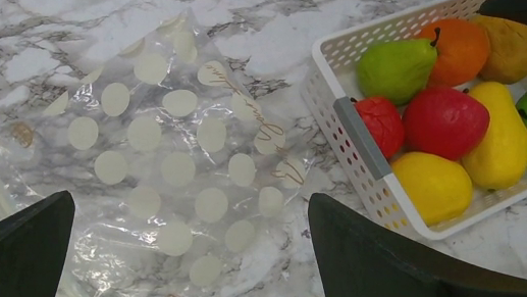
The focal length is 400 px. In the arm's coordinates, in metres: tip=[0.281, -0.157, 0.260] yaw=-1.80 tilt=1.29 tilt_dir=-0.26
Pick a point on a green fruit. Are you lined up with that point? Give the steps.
Green fruit: pixel (393, 69)
Going straight down, the gripper lands at: (174, 276)
Offset right in the picture ≈ 0.215 m
Offset up in the picture ≈ 0.194 m
Picture right, in the arm's axes = (cos(yaw), sin(yaw)) = (cos(-1.80), sin(-1.80)) = (-0.227, -0.974)
Picture up, in the arm's axes = (-sin(yaw), cos(yaw)) = (0.974, -0.227)
Move = offset right × picture right + offset up × picture up = 0.215 × (-0.227, -0.974) + 0.194 × (0.974, -0.227) = (0.140, -0.253) m
Goal = tip + move = (0.281, -0.157) + (0.140, -0.253) = (0.421, -0.410) m
Length of the move = √(0.140² + (-0.253)²) = 0.289 m
Lined up (within 0.02 m)? 0.289 ≥ 0.02, so no
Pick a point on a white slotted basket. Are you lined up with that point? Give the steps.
White slotted basket: pixel (330, 84)
Going straight down, the gripper lands at: (174, 276)
Offset right in the picture ≈ 0.138 m
Offset up in the picture ≈ 0.162 m
Picture right, in the arm's axes = (cos(yaw), sin(yaw)) = (cos(-1.80), sin(-1.80)) = (-0.227, -0.974)
Picture up, in the arm's axes = (-sin(yaw), cos(yaw)) = (0.974, -0.227)
Move = offset right × picture right + offset up × picture up = 0.138 × (-0.227, -0.974) + 0.162 × (0.974, -0.227) = (0.126, -0.171) m
Goal = tip + move = (0.281, -0.157) + (0.126, -0.171) = (0.407, -0.328) m
Length of the move = √(0.126² + (-0.171)²) = 0.212 m
Lined up (within 0.02 m)? 0.212 ≥ 0.02, so no
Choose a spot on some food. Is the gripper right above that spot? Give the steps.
Food: pixel (445, 122)
Going straight down, the gripper lands at: (174, 276)
Offset right in the picture ≈ 0.251 m
Offset up in the picture ≈ 0.131 m
Picture right, in the arm's axes = (cos(yaw), sin(yaw)) = (cos(-1.80), sin(-1.80)) = (-0.227, -0.974)
Picture up, in the arm's axes = (-sin(yaw), cos(yaw)) = (0.974, -0.227)
Move = offset right × picture right + offset up × picture up = 0.251 × (-0.227, -0.974) + 0.131 × (0.974, -0.227) = (0.071, -0.274) m
Goal = tip + move = (0.281, -0.157) + (0.071, -0.274) = (0.352, -0.431) m
Length of the move = √(0.071² + (-0.274)²) = 0.283 m
Lined up (within 0.02 m)? 0.283 ≥ 0.02, so no
